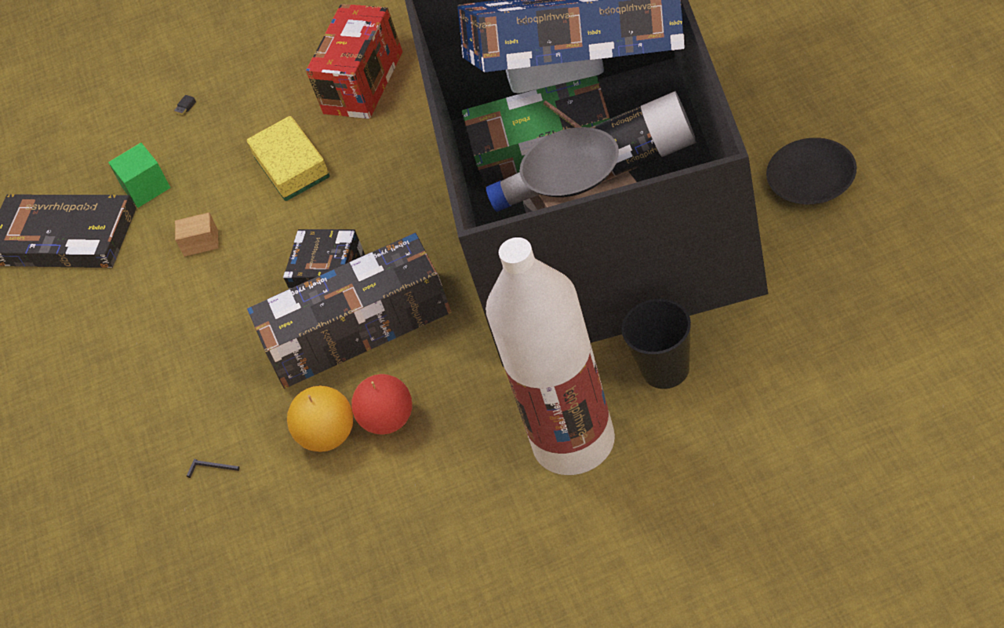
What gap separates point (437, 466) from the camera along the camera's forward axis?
1.907m

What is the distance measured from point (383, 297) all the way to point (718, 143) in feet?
1.328

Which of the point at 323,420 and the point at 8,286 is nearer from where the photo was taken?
the point at 323,420

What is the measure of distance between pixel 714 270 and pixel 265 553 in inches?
22.02

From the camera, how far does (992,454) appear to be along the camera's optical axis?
70.04 inches

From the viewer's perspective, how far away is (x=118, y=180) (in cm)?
224.8

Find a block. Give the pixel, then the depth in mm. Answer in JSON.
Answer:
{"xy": [139, 174], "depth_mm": 2212}

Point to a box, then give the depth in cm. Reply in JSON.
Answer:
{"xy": [528, 124], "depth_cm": 206.4}

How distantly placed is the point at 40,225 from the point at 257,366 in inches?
14.96

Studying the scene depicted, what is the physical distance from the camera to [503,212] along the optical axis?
6.918 feet

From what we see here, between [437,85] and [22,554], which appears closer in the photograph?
[22,554]

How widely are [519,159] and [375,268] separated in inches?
8.75

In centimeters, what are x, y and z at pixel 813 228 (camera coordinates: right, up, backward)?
(34.6, 9.5, -200.2)

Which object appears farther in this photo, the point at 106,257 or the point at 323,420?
the point at 106,257

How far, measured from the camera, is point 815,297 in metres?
1.943

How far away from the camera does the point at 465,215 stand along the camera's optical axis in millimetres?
1921

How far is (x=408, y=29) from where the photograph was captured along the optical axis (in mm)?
2347

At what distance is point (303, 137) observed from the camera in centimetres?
221.2

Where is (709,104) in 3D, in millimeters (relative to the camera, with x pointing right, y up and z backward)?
(225, 227, -1957)
